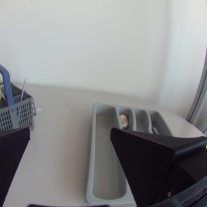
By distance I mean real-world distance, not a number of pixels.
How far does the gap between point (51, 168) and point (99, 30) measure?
25.58 inches

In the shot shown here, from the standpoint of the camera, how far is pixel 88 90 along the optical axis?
75.9cm

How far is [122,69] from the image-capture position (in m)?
0.718

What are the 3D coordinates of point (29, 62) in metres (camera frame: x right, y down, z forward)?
(-0.433, -0.247, 0.657)

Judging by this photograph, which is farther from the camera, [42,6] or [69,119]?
[42,6]

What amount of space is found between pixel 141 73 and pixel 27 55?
0.681 meters

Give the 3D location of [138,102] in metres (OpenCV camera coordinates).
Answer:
(0.199, -0.006, 0.726)

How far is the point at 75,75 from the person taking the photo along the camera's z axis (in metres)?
0.718

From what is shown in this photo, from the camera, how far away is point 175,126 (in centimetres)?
55.3

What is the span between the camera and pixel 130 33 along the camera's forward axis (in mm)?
628

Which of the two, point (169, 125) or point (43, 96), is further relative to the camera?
point (43, 96)

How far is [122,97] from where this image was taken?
0.751 meters

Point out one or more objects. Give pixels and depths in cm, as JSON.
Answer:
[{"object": "organizer", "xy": [103, 155], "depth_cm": 35.2}, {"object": "basket", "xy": [8, 117], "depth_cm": 27.3}]

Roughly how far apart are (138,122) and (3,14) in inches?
38.49

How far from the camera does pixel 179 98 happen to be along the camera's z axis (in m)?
0.819

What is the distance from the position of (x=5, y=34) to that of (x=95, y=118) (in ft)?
2.456

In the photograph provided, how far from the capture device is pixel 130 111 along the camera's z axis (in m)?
0.500

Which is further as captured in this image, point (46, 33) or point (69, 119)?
point (46, 33)
